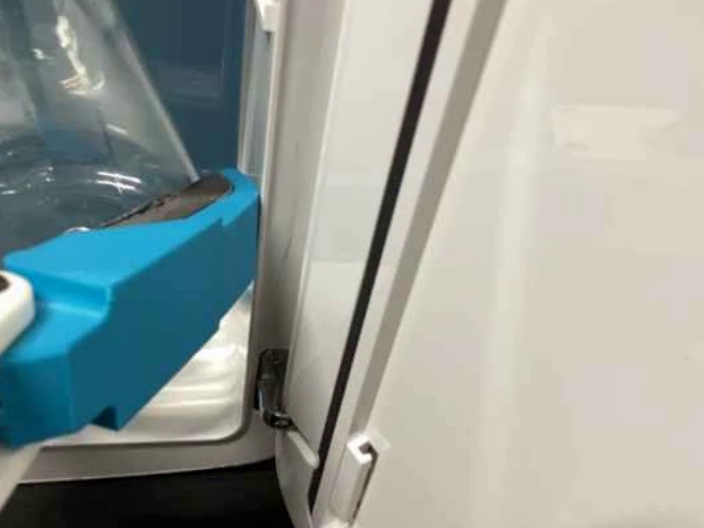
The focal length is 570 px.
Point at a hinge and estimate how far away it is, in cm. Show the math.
Position in the image: (272, 358)
Opposite edges: (270, 349), (275, 428)
Size in the image = √((275 − 270)² + (428 − 349)²) = 79 px
True size ≈ 2.8 cm
Distance from the camera = focal length × true size ÷ size in the image = 570 × 2.8 ÷ 79 = 20.2 cm
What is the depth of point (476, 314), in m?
0.123
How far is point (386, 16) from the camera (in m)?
0.119
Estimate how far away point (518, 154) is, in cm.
10.4
